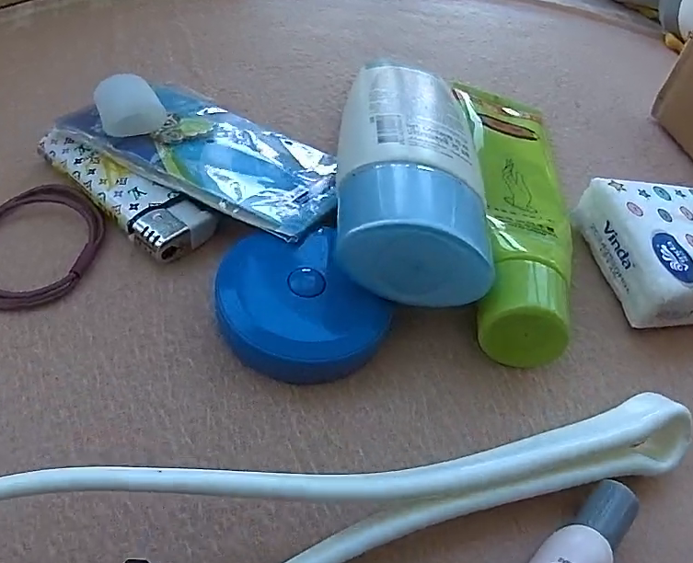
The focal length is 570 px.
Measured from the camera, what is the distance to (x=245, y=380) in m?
0.148

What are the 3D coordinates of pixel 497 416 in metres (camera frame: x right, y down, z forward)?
(0.043, 0.037, 0.154)

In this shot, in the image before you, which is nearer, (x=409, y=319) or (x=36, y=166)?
(x=409, y=319)

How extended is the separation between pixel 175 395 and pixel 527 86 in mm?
242

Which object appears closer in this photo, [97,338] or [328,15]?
[97,338]

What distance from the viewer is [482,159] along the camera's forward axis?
8.20 inches

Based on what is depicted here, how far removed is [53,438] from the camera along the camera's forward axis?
0.129m

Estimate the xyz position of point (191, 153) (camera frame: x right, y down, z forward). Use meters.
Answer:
(-0.050, -0.045, 0.184)

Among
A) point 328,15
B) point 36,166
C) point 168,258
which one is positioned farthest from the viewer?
point 328,15

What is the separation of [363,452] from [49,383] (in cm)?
8.8

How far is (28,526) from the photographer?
0.113 meters

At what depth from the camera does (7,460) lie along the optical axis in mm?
123

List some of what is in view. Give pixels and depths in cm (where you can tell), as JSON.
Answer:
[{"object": "blue-capped tube", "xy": [410, 190], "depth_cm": 14.7}, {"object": "small translucent cap", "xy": [126, 103], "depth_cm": 18.0}, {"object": "tissue pack", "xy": [672, 250], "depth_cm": 17.6}, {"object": "lighter", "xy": [126, 190], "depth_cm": 17.4}, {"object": "white massager", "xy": [254, 486], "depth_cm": 11.4}, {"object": "hair tie", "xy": [28, 247]}]

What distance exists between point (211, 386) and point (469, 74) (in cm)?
21.5

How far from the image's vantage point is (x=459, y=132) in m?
0.187

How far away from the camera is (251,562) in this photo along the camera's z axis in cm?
11.8

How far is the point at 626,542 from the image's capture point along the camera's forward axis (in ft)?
0.442

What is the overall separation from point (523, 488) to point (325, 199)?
10.3 centimetres
